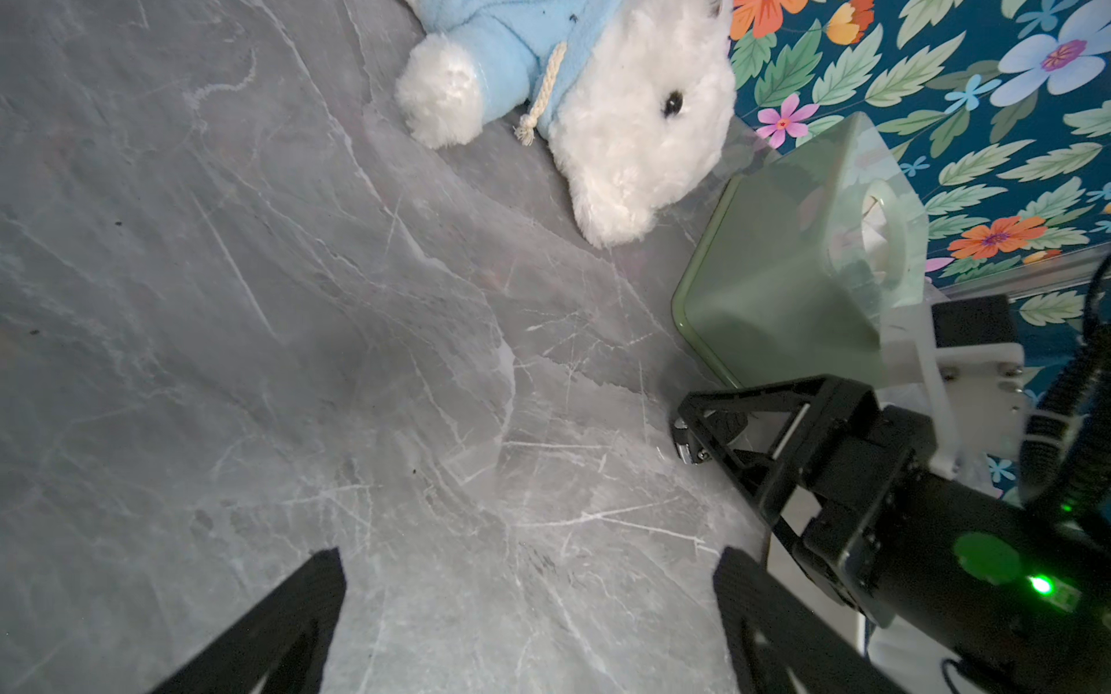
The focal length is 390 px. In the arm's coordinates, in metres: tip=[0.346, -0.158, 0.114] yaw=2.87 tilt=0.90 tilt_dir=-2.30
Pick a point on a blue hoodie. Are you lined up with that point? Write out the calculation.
Blue hoodie: pixel (511, 32)
Where the gripper would land if lowered vertically: (431, 529)
Error right in the image ≈ 0.006 m
Error up in the image ≈ 0.222 m
Image right, in the arm's axes = (cos(yaw), sin(yaw)) = (cos(2.87), sin(2.87)) = (-0.963, 0.268)
Image up, in the arm's axes = (-sin(yaw), cos(yaw)) = (-0.268, -0.963)
Move = error right × image right + error up × image up = 0.006 × (-0.963, 0.268) + 0.222 × (-0.268, -0.963) = (-0.065, -0.212) m
Goal = tip + move = (0.346, -0.158) + (-0.065, -0.212) = (0.281, -0.370) m
Distance to move = √((-0.065)² + (-0.212)²) = 0.222 m
Lined up (within 0.02 m)? 0.222 ≥ 0.02, so no
